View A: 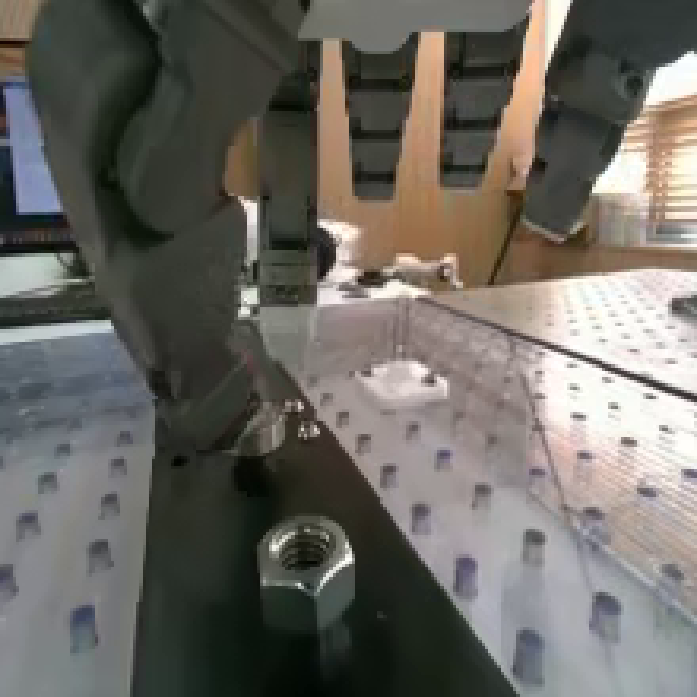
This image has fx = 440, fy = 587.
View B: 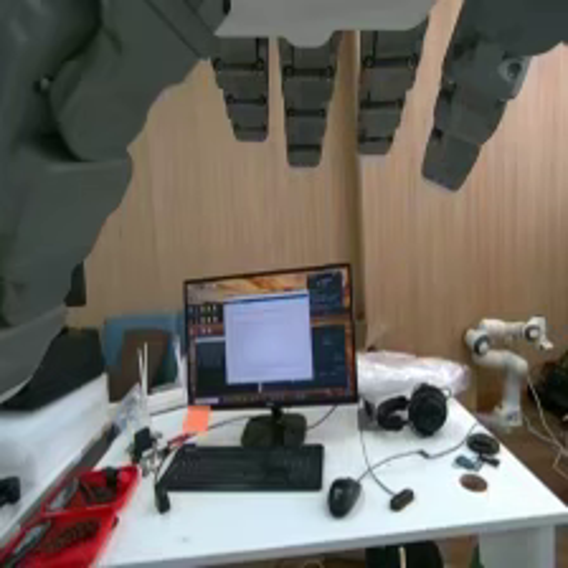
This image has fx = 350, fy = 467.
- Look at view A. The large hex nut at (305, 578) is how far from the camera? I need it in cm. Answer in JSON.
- {"estimate_cm": 8.0}
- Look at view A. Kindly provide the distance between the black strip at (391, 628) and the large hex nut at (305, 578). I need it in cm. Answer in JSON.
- {"estimate_cm": 2.5}
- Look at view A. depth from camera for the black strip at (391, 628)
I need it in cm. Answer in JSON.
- {"estimate_cm": 9.3}
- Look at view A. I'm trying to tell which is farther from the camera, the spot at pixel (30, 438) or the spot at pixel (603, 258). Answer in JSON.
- {"estimate": "spot at pixel (603, 258)"}
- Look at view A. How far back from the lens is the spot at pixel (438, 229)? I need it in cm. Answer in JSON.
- {"estimate_cm": 295.8}
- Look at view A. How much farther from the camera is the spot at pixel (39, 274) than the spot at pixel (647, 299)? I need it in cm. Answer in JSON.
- {"estimate_cm": 65.0}
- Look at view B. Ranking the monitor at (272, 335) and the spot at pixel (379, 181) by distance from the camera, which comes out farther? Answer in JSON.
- {"estimate": "spot at pixel (379, 181)"}
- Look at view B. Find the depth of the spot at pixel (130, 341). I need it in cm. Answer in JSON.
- {"estimate_cm": 243.9}
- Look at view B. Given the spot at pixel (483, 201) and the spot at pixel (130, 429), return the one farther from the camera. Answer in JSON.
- {"estimate": "spot at pixel (483, 201)"}
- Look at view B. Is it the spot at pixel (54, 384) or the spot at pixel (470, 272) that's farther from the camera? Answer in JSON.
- {"estimate": "spot at pixel (470, 272)"}
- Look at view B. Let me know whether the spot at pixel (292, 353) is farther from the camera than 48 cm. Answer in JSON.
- {"estimate": true}
